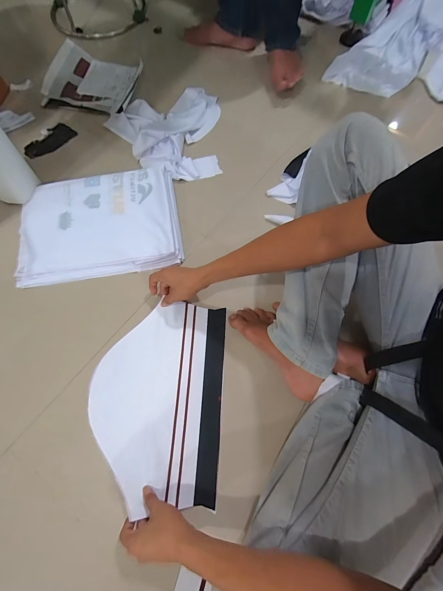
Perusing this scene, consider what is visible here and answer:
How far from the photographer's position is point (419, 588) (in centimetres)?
42.5

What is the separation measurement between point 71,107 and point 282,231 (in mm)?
873

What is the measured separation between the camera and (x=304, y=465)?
0.43 meters

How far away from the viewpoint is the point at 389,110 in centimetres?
91.1

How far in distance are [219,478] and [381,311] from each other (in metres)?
0.42

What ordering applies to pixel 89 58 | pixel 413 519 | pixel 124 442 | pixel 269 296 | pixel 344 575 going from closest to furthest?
pixel 344 575
pixel 413 519
pixel 124 442
pixel 269 296
pixel 89 58

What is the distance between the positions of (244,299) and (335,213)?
0.999 feet

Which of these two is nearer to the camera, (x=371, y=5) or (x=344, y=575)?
(x=344, y=575)

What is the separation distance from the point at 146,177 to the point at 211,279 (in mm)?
384

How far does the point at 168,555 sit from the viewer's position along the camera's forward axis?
386mm

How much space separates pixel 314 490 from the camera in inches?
15.96

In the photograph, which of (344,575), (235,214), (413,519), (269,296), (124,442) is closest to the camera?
(344,575)

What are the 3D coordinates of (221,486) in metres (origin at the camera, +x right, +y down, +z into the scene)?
(0.000, 0.353, 0.495)

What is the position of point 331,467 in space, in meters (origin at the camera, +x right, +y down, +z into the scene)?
(0.176, 0.275, 0.429)

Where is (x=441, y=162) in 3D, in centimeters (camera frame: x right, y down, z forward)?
(21.7, -13.1, 26.4)

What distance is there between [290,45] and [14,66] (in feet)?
4.93

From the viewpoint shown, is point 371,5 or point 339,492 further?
point 371,5

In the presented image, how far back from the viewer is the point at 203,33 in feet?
3.00

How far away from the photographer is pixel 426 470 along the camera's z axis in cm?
38.9

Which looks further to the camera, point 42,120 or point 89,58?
point 89,58

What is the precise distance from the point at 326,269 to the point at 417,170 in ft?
0.62

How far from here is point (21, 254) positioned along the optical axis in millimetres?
659

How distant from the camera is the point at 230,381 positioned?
1.871 feet
